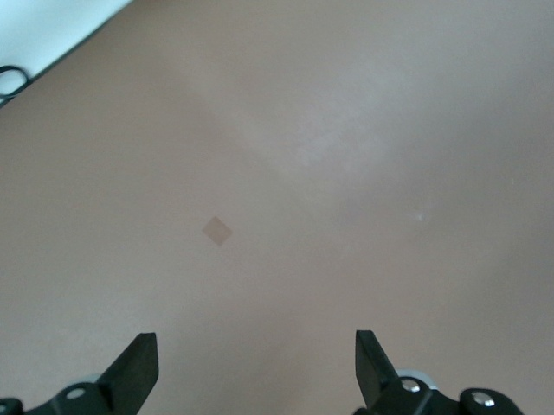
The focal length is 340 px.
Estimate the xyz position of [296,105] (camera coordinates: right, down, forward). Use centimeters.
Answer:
(2.0, -12.9, 40.9)

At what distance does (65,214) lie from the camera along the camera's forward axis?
0.390m

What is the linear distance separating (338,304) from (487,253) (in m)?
0.194

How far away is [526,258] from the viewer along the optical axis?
40.7 centimetres

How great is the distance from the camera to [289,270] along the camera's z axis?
0.396 metres

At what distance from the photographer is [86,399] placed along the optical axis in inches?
3.95

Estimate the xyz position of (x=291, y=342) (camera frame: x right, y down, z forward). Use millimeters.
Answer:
(14, 154, 391)

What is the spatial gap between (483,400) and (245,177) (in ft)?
1.104

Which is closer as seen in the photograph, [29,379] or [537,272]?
[29,379]

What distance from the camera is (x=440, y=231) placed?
40.5 cm

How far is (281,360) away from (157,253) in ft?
0.627

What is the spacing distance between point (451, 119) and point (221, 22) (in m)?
0.310

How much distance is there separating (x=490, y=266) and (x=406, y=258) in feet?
0.344

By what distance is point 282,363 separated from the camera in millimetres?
389

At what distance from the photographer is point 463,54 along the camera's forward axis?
0.421 m

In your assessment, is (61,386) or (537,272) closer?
(61,386)

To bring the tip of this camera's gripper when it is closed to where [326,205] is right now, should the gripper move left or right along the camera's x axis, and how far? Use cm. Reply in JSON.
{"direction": "right", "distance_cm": 6.7}

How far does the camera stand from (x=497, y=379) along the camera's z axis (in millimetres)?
397

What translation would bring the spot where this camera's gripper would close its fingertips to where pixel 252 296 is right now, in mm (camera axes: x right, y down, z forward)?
(-22, 37, 228)

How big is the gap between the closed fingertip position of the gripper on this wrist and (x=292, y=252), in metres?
0.235

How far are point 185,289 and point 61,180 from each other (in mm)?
195

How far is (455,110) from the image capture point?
416 mm

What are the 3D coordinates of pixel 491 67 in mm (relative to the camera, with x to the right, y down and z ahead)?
(268, -182, 421)

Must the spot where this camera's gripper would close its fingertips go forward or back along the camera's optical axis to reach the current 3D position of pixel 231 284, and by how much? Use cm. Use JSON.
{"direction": "forward", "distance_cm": 22.8}
